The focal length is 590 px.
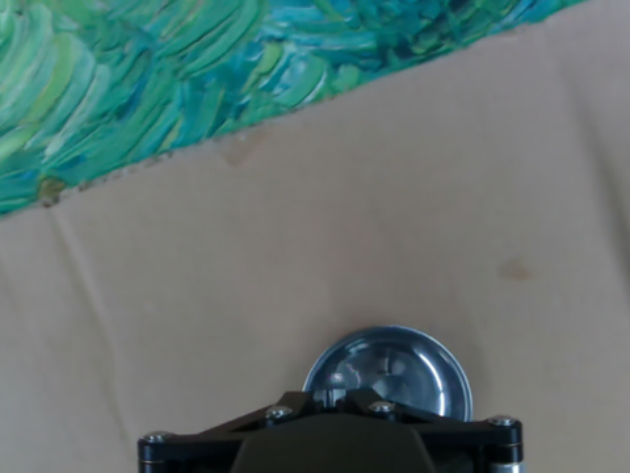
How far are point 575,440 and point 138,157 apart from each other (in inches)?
9.73

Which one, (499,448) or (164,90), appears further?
(164,90)

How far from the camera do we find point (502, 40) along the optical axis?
0.271 meters

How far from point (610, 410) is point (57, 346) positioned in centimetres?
26.4

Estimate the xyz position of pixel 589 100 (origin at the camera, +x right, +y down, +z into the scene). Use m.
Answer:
(0.127, -0.063, 0.271)

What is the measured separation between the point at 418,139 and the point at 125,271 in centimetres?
14.8

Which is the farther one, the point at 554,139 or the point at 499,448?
the point at 554,139

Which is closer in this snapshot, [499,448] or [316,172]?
[499,448]

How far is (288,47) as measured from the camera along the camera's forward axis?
0.274 meters

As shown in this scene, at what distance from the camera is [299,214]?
27.6 centimetres

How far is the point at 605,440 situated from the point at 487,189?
0.135 metres

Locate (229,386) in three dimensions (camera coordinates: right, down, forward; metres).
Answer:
(-0.041, 0.071, 0.282)

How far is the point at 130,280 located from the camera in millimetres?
278

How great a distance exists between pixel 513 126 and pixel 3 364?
0.260 m

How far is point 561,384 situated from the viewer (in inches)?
11.04

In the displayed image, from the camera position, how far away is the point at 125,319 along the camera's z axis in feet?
0.916

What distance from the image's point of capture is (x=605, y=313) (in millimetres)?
278

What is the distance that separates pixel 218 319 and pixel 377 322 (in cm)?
7.5

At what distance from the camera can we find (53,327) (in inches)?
10.98

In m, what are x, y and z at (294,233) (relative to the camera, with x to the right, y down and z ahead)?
(-0.009, -0.002, 0.276)

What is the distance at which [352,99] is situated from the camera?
0.893 feet
